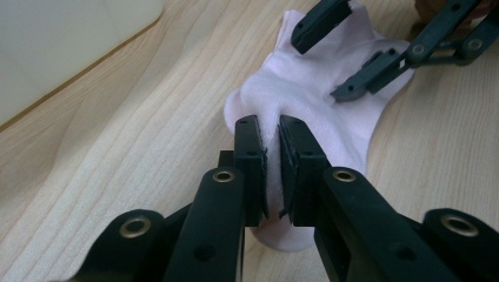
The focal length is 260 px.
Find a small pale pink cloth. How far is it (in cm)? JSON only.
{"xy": [292, 85], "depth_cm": 16.0}
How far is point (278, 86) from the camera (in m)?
0.143
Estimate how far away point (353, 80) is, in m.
0.141
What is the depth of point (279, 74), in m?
0.166
